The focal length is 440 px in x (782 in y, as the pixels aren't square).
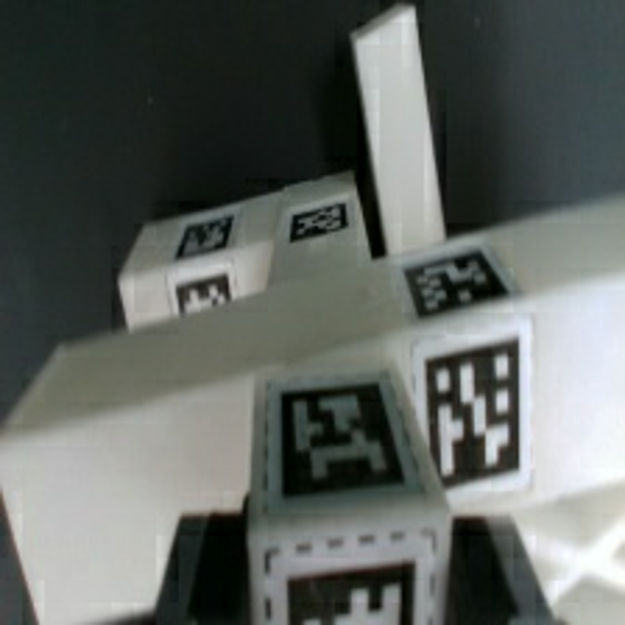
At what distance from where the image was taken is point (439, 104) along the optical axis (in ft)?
0.606

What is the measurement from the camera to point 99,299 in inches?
7.91

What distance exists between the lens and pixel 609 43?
180mm

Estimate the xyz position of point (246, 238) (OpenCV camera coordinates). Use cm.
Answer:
(-2.5, -1.4, 15.8)

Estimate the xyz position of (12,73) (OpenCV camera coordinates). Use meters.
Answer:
(-0.126, -0.054, 0.181)

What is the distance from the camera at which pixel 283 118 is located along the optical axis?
0.185 meters

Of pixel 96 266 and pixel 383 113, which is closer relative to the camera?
pixel 383 113

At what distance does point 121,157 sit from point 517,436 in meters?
0.164

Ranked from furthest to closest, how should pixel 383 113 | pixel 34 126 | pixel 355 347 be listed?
1. pixel 34 126
2. pixel 383 113
3. pixel 355 347

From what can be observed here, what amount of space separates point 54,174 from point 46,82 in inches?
0.85

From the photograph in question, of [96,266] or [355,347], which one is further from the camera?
[96,266]

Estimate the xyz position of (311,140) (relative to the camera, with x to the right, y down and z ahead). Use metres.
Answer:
(-0.003, -0.040, 0.187)

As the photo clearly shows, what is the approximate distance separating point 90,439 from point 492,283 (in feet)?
0.344

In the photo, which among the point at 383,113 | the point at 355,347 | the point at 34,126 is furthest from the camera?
the point at 34,126

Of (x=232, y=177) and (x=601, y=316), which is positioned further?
(x=232, y=177)

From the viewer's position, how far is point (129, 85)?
0.183 metres

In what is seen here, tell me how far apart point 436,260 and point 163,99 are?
0.399 feet

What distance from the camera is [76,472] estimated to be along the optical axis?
11.4 centimetres

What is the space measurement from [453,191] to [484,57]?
3.2cm

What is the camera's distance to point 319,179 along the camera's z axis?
19.0 cm

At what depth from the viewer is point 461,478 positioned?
4.57 inches

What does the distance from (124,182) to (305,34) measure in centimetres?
8.5

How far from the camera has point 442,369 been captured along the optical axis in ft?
0.360
